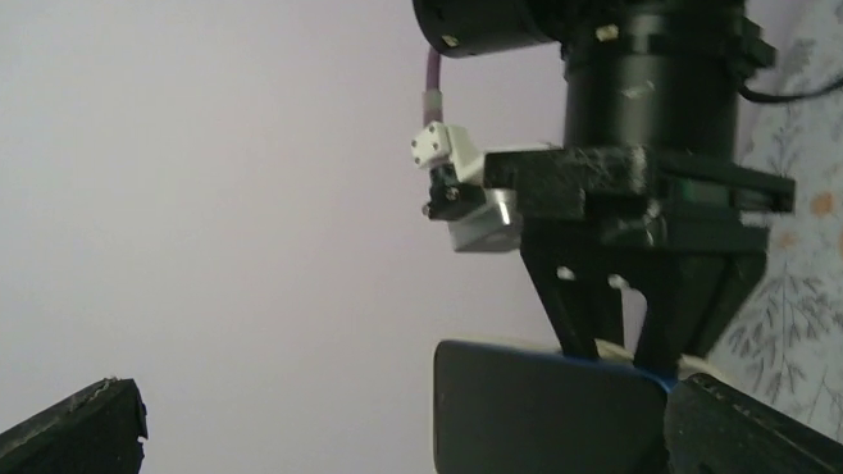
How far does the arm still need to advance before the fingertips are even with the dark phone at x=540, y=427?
~3.2in
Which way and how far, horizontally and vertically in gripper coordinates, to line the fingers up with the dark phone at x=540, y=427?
Right 2.0in, down 3.5in
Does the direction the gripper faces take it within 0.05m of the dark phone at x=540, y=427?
No
